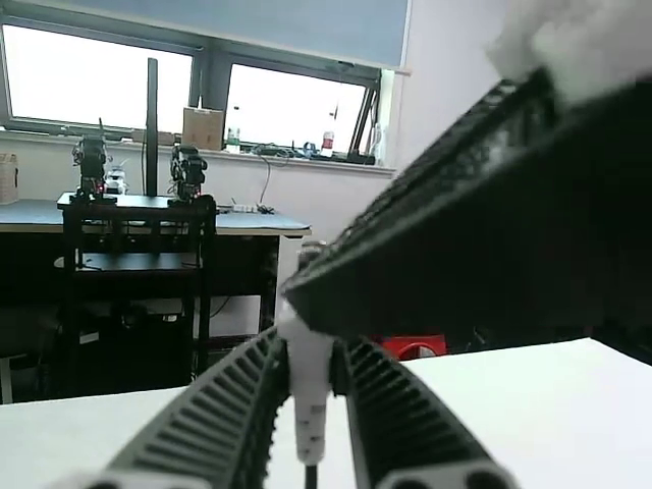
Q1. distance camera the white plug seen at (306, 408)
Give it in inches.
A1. Depth: 4.5in.

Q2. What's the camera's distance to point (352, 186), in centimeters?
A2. The camera is 220.2cm from point (352, 186).

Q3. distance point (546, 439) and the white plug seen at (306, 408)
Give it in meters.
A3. Around 0.344m, point to point.

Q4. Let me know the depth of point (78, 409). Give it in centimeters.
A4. Around 36.2cm.

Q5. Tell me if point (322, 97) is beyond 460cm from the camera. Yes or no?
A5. No.

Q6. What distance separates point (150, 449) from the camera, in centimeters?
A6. About 8.1cm from the camera.

